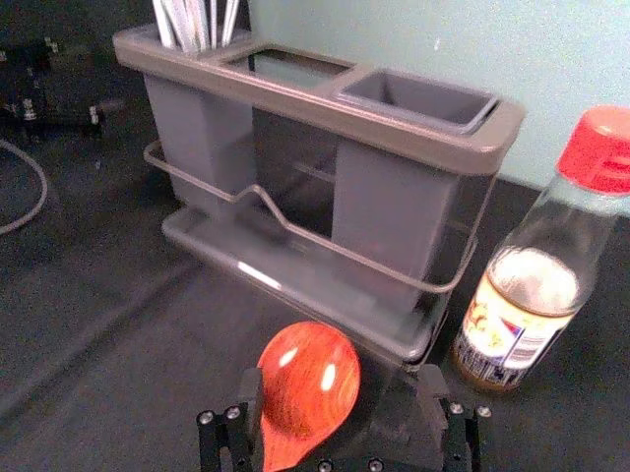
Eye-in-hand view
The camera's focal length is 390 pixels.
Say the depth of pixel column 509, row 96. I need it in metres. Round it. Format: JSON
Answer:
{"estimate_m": 0.65}
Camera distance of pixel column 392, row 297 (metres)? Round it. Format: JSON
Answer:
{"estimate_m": 0.23}
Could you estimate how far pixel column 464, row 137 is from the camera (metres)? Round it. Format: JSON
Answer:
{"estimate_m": 0.15}
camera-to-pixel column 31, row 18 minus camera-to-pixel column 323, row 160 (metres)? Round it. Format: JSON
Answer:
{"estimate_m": 0.18}
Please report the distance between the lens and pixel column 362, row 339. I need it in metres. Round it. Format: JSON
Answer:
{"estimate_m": 0.26}
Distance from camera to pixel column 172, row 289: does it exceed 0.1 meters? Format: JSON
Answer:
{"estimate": true}
